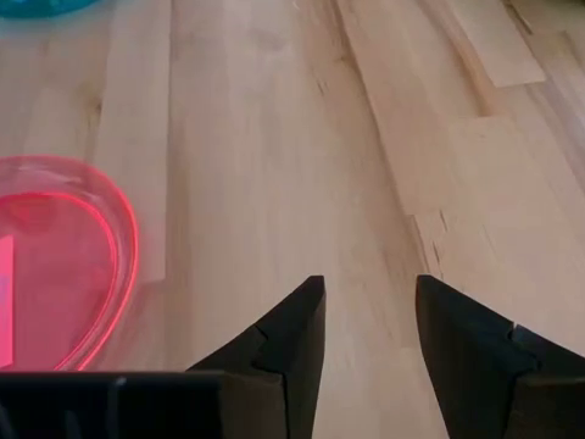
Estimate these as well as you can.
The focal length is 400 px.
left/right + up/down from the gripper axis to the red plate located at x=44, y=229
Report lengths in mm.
178 left, 26 down

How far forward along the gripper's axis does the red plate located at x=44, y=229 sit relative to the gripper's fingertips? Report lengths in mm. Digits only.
109

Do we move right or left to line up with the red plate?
left

